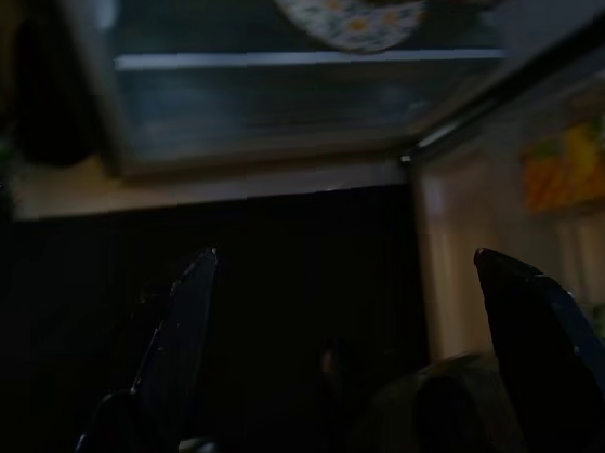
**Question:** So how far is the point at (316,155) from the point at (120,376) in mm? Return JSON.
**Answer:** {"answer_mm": 692}

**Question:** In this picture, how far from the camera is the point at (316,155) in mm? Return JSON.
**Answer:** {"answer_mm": 743}

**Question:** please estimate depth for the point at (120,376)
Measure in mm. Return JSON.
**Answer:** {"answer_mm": 69}

